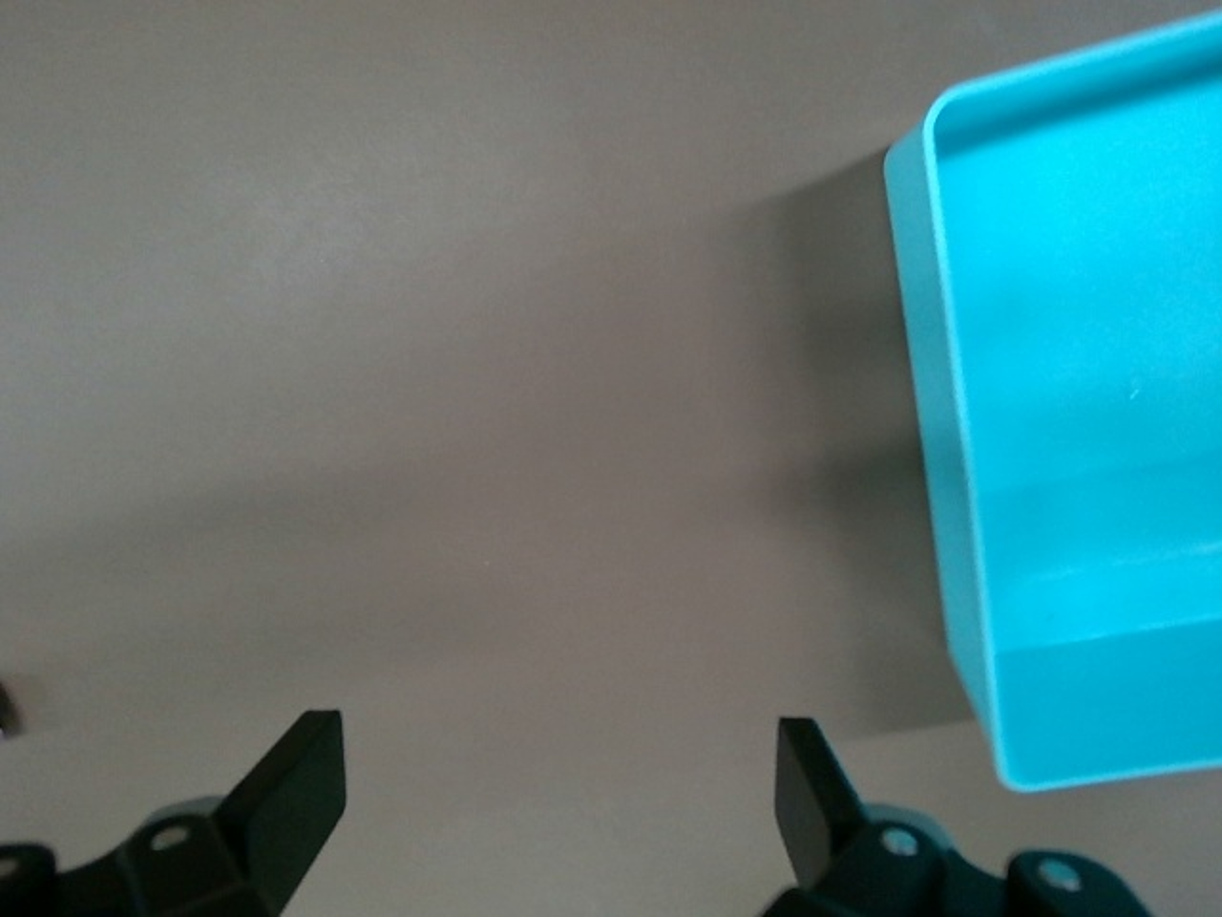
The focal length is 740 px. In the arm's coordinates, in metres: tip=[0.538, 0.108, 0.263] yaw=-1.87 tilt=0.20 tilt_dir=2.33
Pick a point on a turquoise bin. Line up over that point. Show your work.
Turquoise bin: at (1054, 190)
Going straight down, the gripper lands at: (638, 435)
Offset right in the picture ~ 0.201 m
Offset up in the picture ~ 0.126 m
Picture right, in the arm's axes = (cos(yaw), sin(yaw)) = (cos(-1.87), sin(-1.87)) = (-0.295, -0.956)
Picture up, in the arm's axes = (-sin(yaw), cos(yaw)) = (0.956, -0.295)
Move = offset right * picture right + offset up * picture up = 0.201 * (-0.295, -0.956) + 0.126 * (0.956, -0.295) = (0.061, -0.229) m
New position = tip + move = (0.538, 0.108) + (0.061, -0.229) = (0.599, -0.121) m
Length of the move = sqrt(0.061**2 + (-0.229)**2) = 0.237 m
Lined up already (within 0.02 m)? 0.237 >= 0.02, so no
